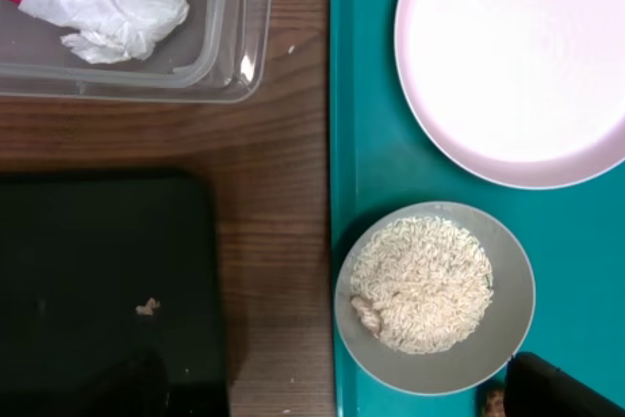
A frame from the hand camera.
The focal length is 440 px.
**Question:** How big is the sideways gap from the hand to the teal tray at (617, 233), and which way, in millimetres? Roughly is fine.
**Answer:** right 197 millimetres

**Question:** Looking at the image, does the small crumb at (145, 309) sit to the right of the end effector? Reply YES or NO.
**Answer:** NO

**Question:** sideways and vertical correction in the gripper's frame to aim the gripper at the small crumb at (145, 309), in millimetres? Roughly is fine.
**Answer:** left 131 millimetres and down 118 millimetres

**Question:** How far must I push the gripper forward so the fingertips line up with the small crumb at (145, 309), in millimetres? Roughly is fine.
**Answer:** roughly 169 millimetres

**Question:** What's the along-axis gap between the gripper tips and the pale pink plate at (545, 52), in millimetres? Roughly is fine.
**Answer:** roughly 232 millimetres

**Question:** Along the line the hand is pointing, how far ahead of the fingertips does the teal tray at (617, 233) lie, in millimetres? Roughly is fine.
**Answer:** roughly 200 millimetres

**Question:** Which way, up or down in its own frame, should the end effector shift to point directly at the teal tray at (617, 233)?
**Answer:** down

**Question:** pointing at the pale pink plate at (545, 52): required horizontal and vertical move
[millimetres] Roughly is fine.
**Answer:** right 136 millimetres and up 42 millimetres

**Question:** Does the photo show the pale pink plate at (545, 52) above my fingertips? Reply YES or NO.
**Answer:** YES

